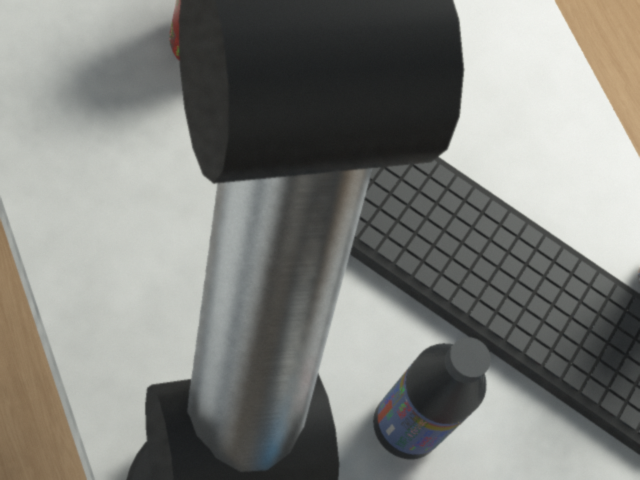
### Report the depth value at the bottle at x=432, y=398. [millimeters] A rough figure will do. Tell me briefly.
Roughly 900 millimetres from the viewpoint.

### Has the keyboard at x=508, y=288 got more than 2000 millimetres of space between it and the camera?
no

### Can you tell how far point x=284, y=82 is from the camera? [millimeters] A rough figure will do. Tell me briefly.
Approximately 513 millimetres.

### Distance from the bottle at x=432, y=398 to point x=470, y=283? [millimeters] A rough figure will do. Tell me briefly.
About 190 millimetres, straight-line.

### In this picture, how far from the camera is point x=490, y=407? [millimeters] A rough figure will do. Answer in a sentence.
It's about 1038 millimetres away.

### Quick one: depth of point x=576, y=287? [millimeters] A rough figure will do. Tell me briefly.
1088 millimetres.

